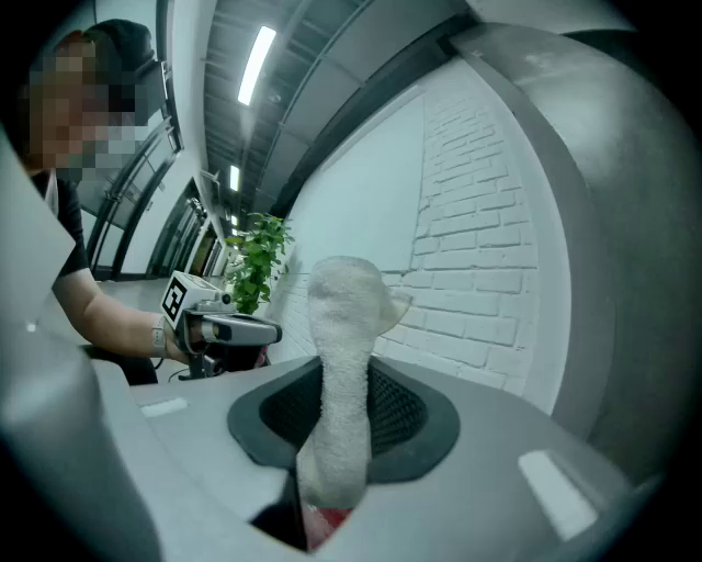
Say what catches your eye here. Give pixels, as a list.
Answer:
- white cloth [342,351]

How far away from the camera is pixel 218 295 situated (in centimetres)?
21.1

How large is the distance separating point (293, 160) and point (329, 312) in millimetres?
3293

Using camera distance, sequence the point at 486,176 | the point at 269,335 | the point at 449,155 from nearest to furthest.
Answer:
1. the point at 269,335
2. the point at 486,176
3. the point at 449,155

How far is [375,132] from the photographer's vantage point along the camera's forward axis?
125.5cm

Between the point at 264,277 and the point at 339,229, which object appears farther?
the point at 264,277

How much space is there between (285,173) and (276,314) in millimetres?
2694

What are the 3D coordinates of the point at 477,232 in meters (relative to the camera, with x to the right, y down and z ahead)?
(0.387, -0.133, 0.419)

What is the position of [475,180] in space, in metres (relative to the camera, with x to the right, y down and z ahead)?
(0.444, -0.337, 0.453)

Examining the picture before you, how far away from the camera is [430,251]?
0.534 meters

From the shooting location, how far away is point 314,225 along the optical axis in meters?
1.585

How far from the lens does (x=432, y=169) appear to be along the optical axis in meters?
0.620

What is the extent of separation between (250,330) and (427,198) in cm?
72.5

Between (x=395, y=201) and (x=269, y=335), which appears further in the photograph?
(x=395, y=201)

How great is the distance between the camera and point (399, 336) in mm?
523

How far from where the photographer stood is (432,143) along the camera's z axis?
658 mm

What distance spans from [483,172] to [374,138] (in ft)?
3.916

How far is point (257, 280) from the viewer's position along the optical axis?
1444 millimetres
